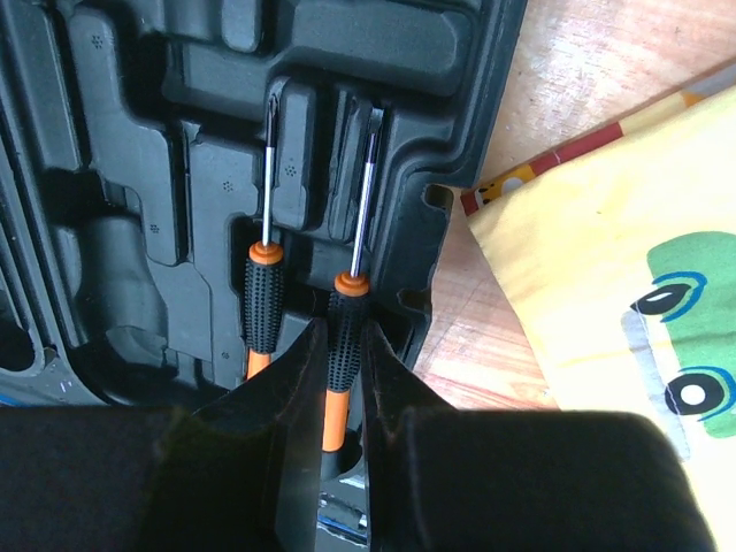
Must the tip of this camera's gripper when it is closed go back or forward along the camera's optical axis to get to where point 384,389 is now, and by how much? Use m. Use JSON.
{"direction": "back", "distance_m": 0.061}

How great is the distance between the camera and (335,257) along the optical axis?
14.9 cm

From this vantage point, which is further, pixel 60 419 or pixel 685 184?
pixel 685 184

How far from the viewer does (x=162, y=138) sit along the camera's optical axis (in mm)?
132

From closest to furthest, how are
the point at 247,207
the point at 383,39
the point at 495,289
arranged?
the point at 383,39
the point at 247,207
the point at 495,289

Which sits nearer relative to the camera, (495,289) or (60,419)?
(60,419)

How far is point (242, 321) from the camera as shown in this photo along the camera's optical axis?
0.551ft

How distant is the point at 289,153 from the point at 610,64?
89 millimetres

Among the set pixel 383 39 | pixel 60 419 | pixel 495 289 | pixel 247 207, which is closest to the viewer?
pixel 60 419

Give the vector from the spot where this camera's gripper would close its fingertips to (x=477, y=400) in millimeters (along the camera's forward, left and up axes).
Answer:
(41, -55, -35)

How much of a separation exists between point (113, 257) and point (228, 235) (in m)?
0.064

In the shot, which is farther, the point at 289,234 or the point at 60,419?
the point at 289,234

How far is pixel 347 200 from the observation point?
0.424 ft

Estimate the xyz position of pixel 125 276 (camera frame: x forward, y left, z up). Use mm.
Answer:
(184, 99, -2)

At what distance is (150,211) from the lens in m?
0.148

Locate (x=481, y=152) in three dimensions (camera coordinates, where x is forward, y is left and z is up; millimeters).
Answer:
(105, -27, 28)

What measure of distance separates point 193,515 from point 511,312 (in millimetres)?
142

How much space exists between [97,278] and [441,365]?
14.5cm

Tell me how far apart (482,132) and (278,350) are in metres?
0.107

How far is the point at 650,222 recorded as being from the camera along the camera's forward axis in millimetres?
124

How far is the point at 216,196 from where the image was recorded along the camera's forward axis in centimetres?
13.9

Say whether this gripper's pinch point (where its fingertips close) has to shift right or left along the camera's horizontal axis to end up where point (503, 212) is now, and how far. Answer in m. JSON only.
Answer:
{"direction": "right", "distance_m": 0.047}

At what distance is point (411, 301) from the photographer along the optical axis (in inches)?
5.22

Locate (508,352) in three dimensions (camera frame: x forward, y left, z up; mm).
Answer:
(173, -56, -31)

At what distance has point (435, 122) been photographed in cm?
11.0

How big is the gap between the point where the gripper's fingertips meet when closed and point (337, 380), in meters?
0.017

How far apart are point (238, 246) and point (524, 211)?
0.092 m
